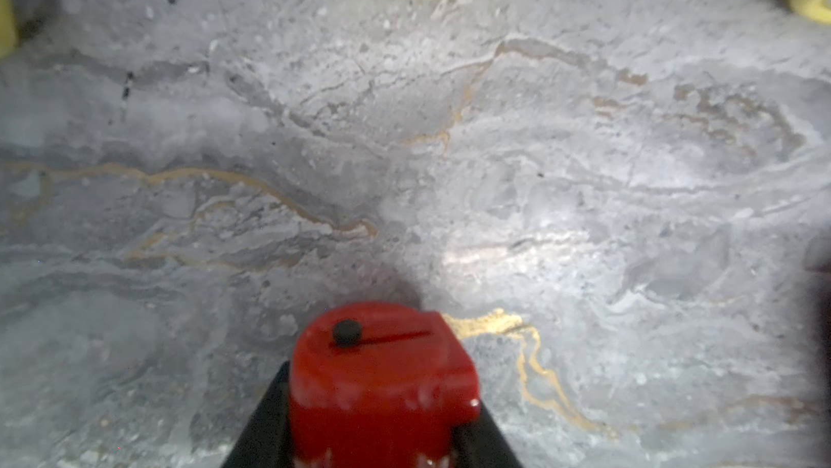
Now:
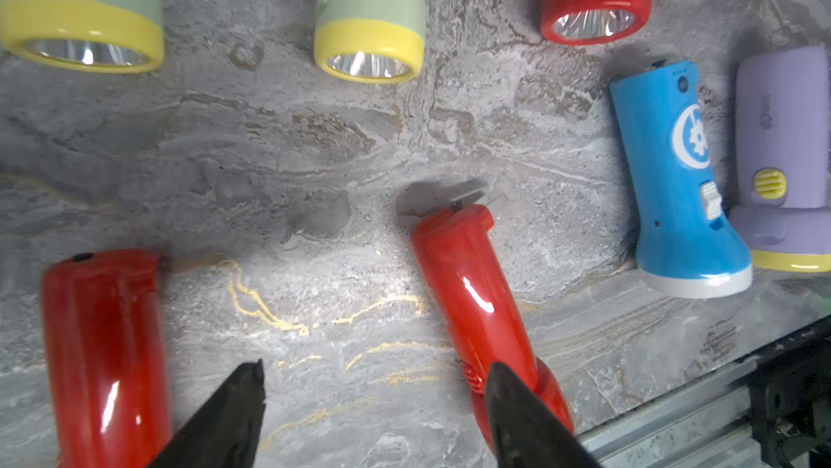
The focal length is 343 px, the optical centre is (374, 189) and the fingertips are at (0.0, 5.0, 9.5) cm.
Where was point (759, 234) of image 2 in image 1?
out of view
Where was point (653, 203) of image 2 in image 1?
out of view
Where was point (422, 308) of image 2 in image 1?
[797, 417]
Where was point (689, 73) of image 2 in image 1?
out of view
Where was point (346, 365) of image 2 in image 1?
out of view
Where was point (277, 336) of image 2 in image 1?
[572, 437]
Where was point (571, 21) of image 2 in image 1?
out of view
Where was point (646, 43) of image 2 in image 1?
out of view
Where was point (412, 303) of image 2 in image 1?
[784, 407]
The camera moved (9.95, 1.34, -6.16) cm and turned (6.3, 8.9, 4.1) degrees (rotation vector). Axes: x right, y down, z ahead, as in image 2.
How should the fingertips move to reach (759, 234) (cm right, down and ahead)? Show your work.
In image 1: out of view, so can't triangulate
Estimated depth ≈ 20.7 cm
Right of the camera = (x − centre x) × depth ÷ focal length = (759 − 374) × 20.7 ÷ 343 = 23.2 cm
Down from the camera = (y − centre y) × depth ÷ focal length = (234 − 189) × 20.7 ÷ 343 = 2.7 cm
Offset = (right, down, depth) − fingertips = (23.2, 2.7, 20.7) − (0.0, 5.0, 9.5) = (23.2, -2.3, 11.2) cm
Would closing now pinch that exact spot? no
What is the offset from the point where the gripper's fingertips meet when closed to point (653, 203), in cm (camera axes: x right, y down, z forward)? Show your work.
In image 1: out of view, so can't triangulate
Estimated depth ≈ 18.9 cm
Right of the camera = (x − centre x) × depth ÷ focal length = (653 − 374) × 18.9 ÷ 343 = 15.4 cm
Down from the camera = (y − centre y) × depth ÷ focal length = (203 − 189) × 18.9 ÷ 343 = 0.8 cm
Offset = (right, down, depth) − fingertips = (15.4, 0.8, 18.9) − (0.0, 5.0, 9.5) = (15.4, -4.2, 9.4) cm
Would closing now pinch that exact spot? no
